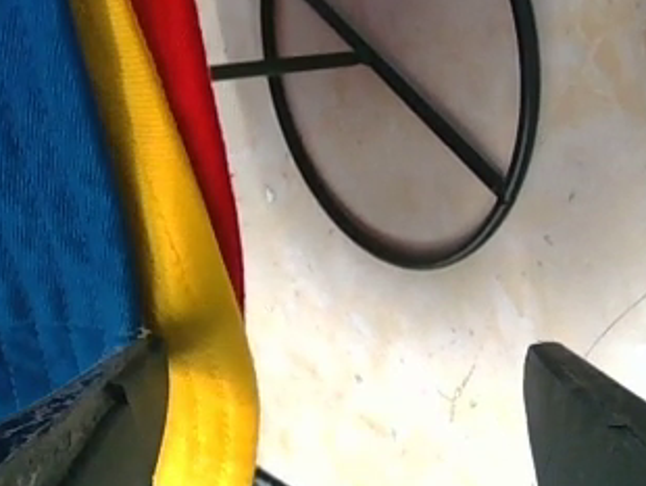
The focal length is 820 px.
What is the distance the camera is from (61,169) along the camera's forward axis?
0.459 ft

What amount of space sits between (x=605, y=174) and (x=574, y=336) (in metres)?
0.052

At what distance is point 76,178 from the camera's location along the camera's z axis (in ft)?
0.458

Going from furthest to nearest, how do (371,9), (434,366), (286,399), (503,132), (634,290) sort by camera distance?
(286,399) > (434,366) > (371,9) > (503,132) > (634,290)

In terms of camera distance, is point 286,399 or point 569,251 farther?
point 286,399

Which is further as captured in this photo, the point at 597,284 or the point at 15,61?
the point at 597,284

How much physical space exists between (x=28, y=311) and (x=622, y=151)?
142 millimetres

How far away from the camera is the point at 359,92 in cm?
29.0

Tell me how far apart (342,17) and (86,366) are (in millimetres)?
176

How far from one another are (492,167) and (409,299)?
2.97 inches

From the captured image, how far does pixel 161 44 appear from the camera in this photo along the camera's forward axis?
0.131m

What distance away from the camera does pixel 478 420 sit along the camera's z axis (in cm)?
28.6

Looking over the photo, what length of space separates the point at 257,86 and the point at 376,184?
0.086m

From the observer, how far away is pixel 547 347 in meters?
0.133

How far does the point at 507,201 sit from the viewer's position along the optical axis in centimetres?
23.8

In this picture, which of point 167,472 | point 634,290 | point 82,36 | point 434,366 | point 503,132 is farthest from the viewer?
point 434,366

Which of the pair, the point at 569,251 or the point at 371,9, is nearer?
the point at 569,251

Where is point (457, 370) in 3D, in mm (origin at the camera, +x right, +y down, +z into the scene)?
(48, 45, 288)

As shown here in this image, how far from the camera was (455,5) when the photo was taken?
0.776 ft

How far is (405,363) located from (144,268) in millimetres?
185

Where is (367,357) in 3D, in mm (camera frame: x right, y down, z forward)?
(19, 47, 338)

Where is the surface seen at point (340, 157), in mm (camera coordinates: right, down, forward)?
(7, -33, 313)

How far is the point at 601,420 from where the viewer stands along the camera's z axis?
0.099m
